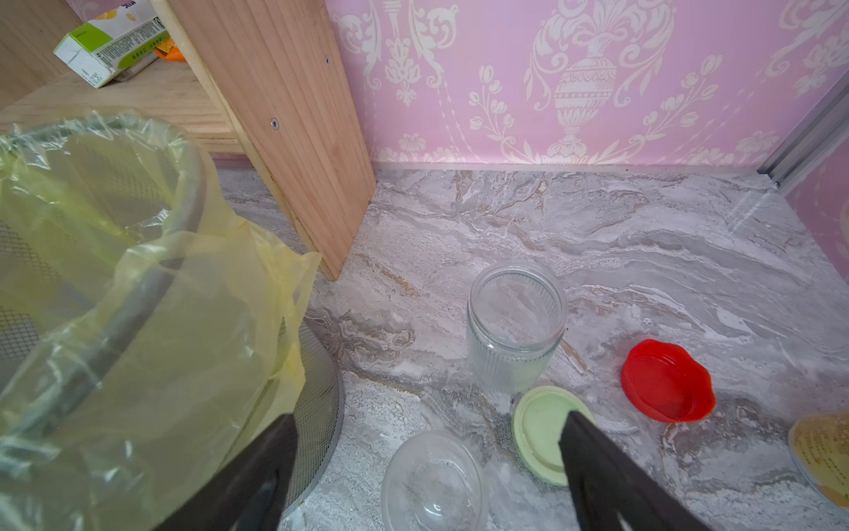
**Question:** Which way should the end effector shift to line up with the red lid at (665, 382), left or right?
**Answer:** right

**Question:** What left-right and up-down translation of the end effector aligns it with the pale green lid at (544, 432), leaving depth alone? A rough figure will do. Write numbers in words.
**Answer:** right: five inches and down: seven inches

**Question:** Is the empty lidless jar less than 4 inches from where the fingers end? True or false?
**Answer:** false

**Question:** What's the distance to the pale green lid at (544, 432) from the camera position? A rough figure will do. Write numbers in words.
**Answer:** twelve inches

